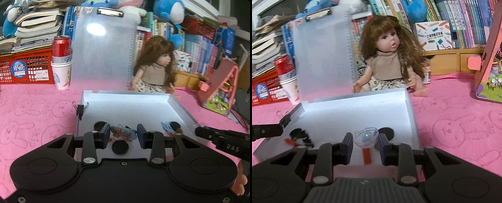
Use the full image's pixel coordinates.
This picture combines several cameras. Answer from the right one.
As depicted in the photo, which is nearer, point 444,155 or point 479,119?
point 444,155

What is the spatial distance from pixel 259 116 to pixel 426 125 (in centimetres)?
56.0

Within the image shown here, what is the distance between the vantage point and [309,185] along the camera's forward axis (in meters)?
0.051

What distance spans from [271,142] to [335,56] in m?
0.307

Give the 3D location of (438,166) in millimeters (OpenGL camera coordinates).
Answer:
(31, -32, -65)

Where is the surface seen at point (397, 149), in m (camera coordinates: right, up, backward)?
(0.014, -0.032, -0.096)

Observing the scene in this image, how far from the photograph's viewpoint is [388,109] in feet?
1.106

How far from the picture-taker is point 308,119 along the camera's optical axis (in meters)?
0.356

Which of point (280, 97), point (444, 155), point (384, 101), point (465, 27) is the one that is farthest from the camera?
point (280, 97)

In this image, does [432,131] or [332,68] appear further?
[332,68]

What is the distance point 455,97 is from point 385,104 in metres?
0.179

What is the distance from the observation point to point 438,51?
0.434 metres

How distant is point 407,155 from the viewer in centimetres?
8.1

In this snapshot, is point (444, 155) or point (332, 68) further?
point (332, 68)

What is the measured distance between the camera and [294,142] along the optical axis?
0.267m

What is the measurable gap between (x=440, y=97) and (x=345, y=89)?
26.8 cm

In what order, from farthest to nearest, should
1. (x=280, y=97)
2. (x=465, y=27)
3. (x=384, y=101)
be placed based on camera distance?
(x=280, y=97)
(x=465, y=27)
(x=384, y=101)

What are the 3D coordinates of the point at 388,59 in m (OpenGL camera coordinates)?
(0.033, 0.112, -0.394)

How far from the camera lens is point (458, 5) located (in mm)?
367

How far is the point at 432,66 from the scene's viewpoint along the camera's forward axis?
458 mm

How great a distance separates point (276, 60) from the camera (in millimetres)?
396

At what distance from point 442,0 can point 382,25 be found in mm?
305

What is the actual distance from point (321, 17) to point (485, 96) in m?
0.528
